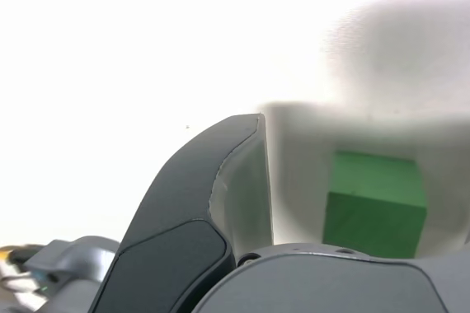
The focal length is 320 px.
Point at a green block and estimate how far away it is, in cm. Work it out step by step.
Position in the image: (376, 206)
Opposite edges: (327, 199), (425, 212)
Size in pixels = √((425 − 327)² + (212 − 199)²) = 99 px
Physical size ≈ 4.0 cm
Distance = focal length × physical size ÷ size in pixels = 320 × 4.0 ÷ 99 = 12.9 cm
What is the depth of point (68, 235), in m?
0.279
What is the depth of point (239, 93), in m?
0.173
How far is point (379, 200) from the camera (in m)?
0.134
